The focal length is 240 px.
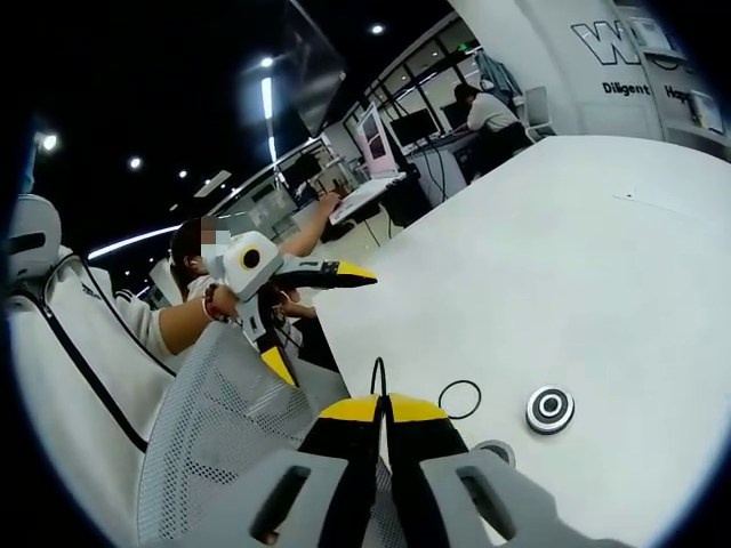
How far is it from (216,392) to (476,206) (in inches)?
23.63

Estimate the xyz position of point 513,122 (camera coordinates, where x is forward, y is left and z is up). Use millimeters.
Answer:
(1463, -1145, 1324)

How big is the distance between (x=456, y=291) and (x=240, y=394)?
305 mm

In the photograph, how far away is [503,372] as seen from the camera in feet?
0.668

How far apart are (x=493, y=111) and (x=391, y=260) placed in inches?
74.76

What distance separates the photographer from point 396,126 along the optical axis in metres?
2.262

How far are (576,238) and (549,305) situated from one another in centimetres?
14.7

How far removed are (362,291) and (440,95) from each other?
4.137 m

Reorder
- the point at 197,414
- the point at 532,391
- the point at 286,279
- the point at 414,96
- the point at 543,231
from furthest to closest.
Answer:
the point at 414,96 > the point at 543,231 > the point at 286,279 > the point at 532,391 > the point at 197,414

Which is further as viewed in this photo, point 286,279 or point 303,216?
point 303,216

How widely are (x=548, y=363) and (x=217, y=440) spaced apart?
304mm

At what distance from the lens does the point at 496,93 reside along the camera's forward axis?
1.516 meters

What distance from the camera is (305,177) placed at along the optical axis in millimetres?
3352

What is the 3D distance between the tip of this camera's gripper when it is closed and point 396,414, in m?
0.044

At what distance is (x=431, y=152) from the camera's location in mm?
1926

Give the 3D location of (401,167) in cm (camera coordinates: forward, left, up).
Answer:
(74.2, -8.3, 37.9)

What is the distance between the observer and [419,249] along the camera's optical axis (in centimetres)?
50.1

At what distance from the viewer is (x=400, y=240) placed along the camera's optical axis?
586mm

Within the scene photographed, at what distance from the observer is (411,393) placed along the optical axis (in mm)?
243

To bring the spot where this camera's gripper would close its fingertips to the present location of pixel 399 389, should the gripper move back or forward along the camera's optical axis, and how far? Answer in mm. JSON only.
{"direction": "forward", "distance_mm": 129}

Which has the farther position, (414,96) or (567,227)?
(414,96)

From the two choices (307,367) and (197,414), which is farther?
(307,367)

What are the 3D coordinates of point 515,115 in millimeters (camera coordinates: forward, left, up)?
(1636, -1339, 1589)

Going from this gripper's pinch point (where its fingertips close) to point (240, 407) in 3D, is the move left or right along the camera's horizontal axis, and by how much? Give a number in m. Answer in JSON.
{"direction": "left", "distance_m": 0.132}

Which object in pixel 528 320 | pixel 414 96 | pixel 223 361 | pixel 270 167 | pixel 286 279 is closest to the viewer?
pixel 223 361

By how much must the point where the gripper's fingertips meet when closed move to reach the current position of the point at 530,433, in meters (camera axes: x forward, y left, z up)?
(0.015, -0.124, -0.065)

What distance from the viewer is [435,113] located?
339.8 centimetres
